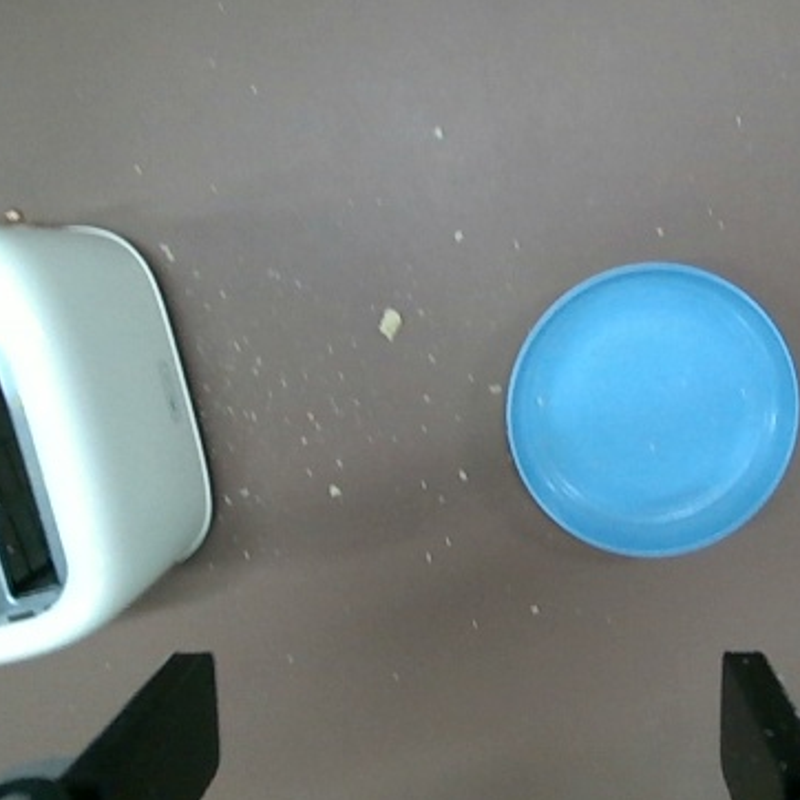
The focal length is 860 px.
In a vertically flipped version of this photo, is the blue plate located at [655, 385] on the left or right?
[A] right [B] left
A
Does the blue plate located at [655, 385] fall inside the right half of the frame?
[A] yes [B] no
A
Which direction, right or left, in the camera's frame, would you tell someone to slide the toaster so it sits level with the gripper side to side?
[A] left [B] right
B
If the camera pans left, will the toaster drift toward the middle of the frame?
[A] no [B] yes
B
